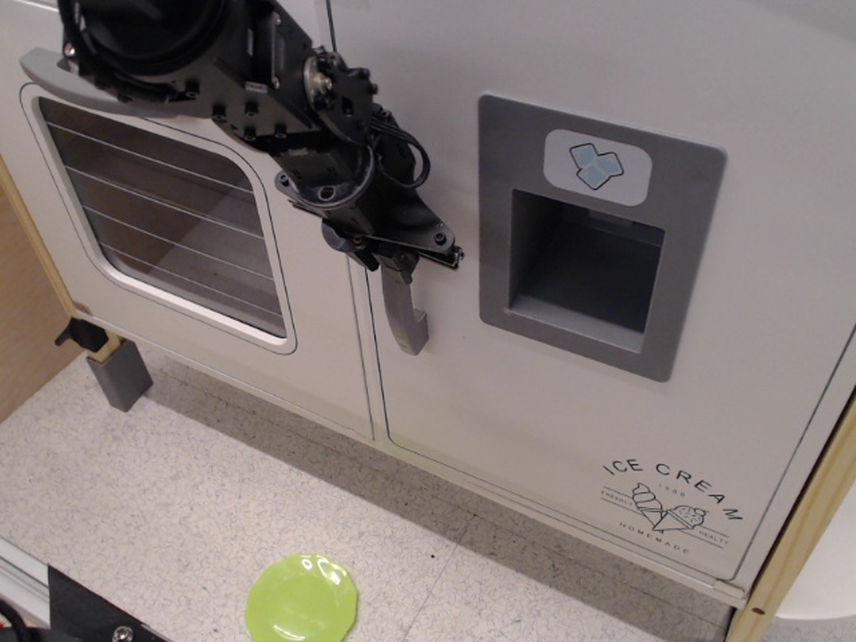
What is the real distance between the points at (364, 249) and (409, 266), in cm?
3.9
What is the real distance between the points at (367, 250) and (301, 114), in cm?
16.5
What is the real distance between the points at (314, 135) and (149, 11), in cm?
12.1
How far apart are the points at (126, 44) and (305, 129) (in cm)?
8.3
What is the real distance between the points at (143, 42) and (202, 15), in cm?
1.8
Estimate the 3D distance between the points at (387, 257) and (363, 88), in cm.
9.8
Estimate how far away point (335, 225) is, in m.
0.420
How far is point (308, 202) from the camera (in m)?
0.359
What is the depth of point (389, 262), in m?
0.420
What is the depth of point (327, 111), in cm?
29.6
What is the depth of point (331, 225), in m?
0.421
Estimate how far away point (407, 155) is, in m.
0.395
